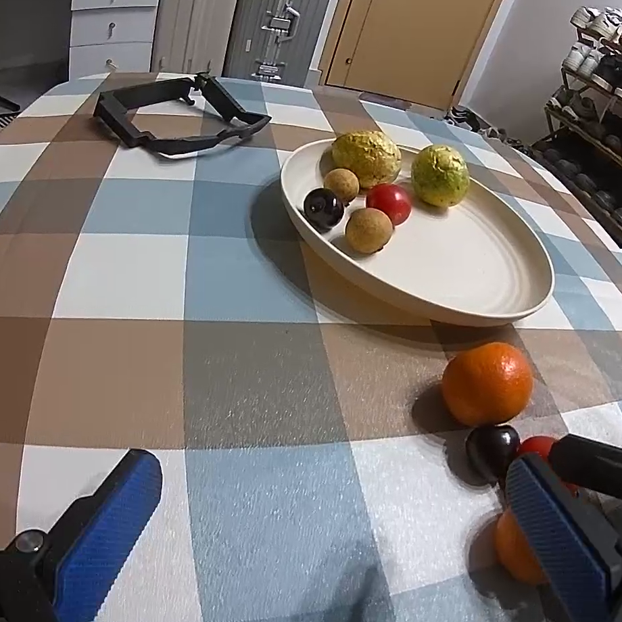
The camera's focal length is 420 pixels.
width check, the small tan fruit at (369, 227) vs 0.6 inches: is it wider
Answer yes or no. Yes
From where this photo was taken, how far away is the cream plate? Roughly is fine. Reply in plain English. In camera coordinates, the cream plate has a depth of 12 inches.
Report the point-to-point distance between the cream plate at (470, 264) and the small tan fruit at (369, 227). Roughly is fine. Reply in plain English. The small tan fruit at (369, 227) lies at a distance from the cream plate at (470, 264) of about 4 inches.
